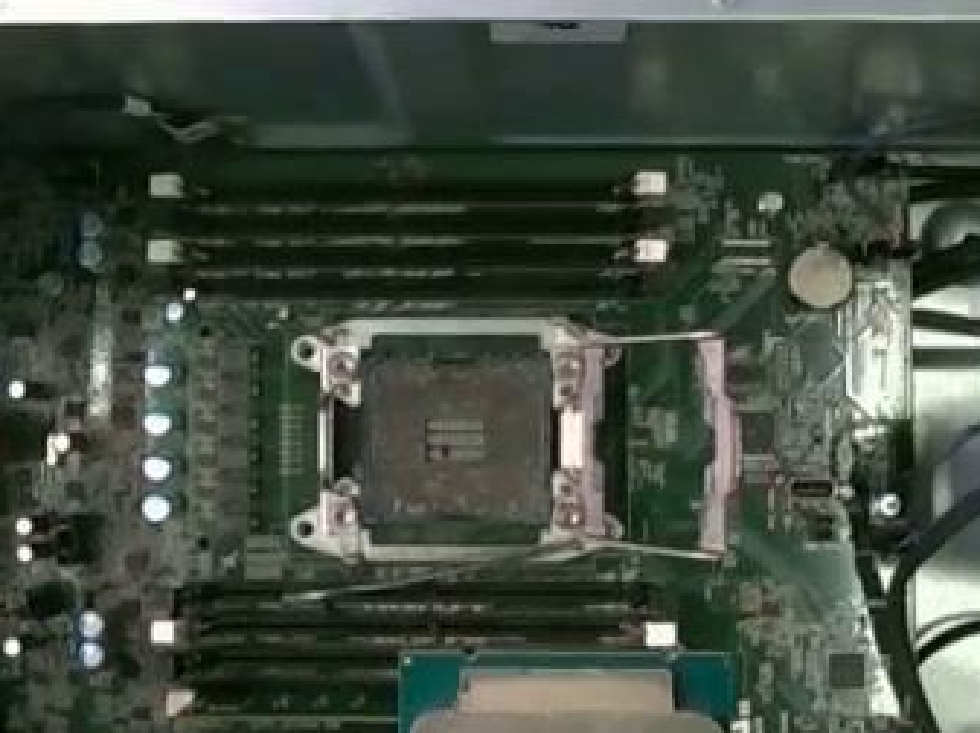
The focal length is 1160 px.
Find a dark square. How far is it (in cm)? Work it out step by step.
Pixel: (455, 429)
Opposite edges: (359, 439), (551, 439)
Span in pixels = 551 - 359 = 192 px
Real span ≈ 6.0 cm
Distance = focal length * real span / span in pixels = 1160 * 6.0 / 192 = 36.2 cm
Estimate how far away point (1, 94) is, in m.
0.301
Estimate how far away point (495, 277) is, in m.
0.362
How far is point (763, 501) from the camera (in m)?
0.361
